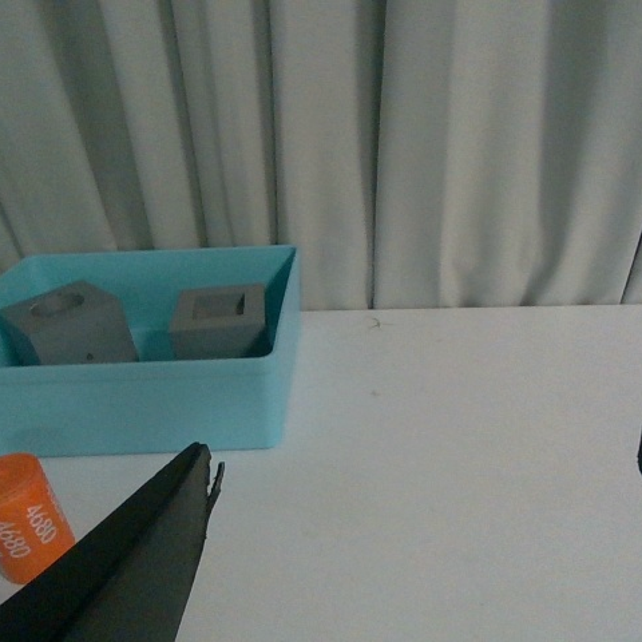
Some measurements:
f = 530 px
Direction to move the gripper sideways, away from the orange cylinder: right.
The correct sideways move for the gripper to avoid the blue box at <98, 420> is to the right.
